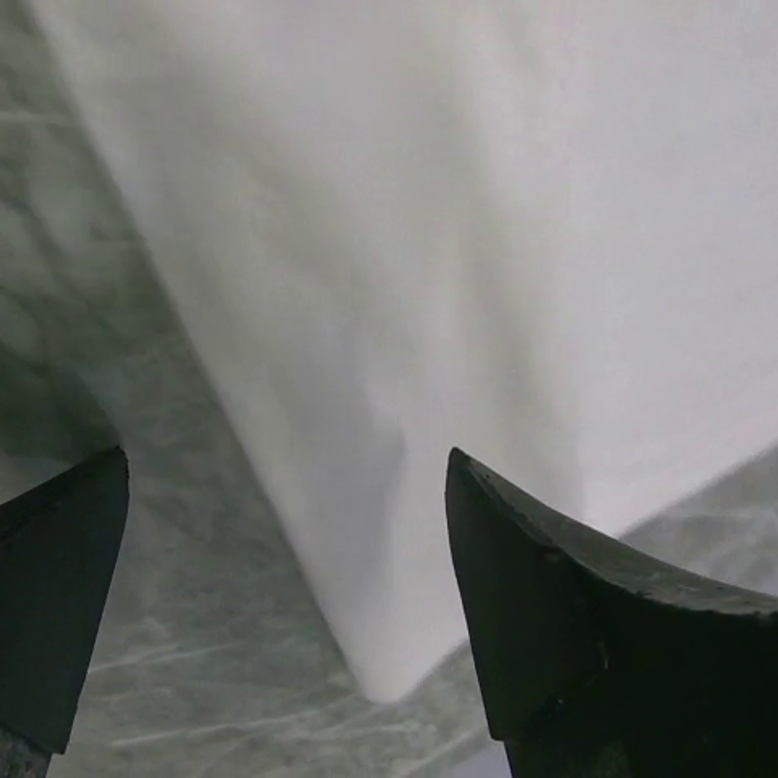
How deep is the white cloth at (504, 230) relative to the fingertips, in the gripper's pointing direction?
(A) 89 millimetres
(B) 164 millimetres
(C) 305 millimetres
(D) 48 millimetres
D

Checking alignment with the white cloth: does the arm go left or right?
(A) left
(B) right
B

